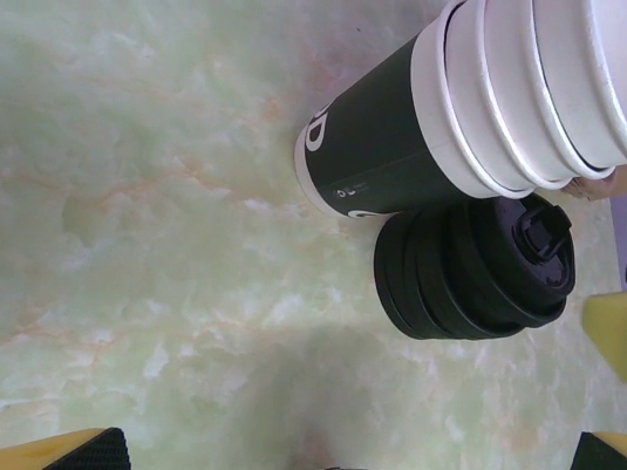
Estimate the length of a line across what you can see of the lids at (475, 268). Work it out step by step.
Physical size ≈ 11.6 cm
Opposite edges: (374, 274), (574, 263)
Size in the image = √((574 − 374)² + (274 − 263)²) = 200 px
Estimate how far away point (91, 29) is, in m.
0.192
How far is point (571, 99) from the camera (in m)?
0.146
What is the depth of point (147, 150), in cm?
20.2
